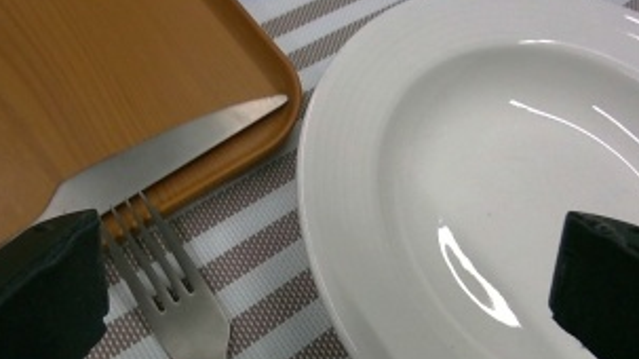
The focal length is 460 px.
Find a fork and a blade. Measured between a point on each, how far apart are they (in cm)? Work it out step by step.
Fork: at (182, 311), depth ≈ 15.9 cm
Blade: at (110, 180), depth ≈ 17.3 cm
Difference across the image ≈ 5.5 cm
Depth difference = 17.3 − 15.9 = 1.4 cm
Distance = √(difference across the image² + depth difference²) = √(5.5² + 1.4²) = 5.7 cm
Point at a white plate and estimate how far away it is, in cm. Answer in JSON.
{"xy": [515, 106], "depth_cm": 20.5}
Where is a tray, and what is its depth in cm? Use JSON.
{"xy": [34, 53], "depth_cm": 20.1}
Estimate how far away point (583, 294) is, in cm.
8.2
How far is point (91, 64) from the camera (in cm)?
20.1
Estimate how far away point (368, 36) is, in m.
0.182
